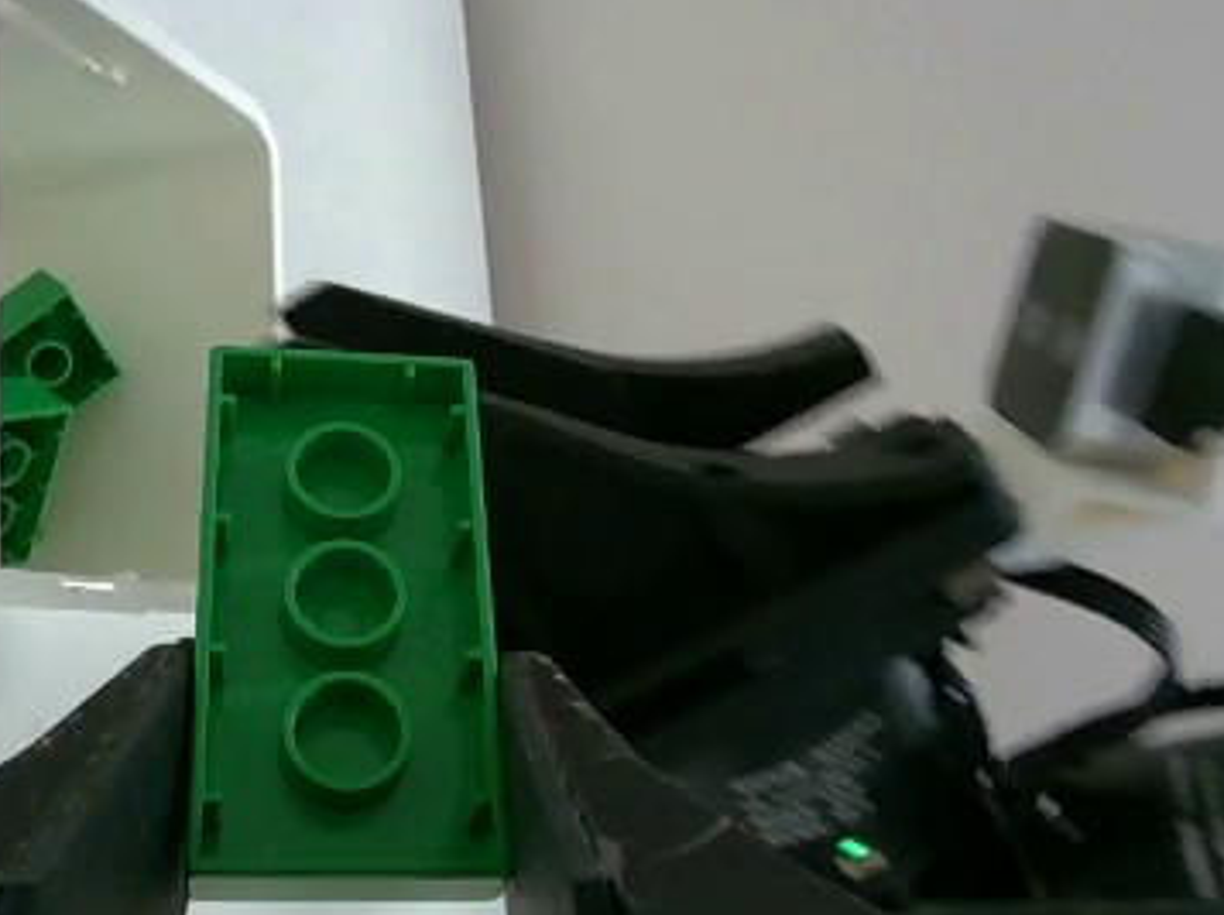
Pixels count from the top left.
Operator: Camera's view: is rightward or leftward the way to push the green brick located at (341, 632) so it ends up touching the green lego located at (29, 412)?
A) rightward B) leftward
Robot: B)
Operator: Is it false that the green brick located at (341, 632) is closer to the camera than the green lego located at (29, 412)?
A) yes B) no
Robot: B)
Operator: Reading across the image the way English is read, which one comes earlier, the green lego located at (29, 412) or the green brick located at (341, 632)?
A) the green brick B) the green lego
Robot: B)
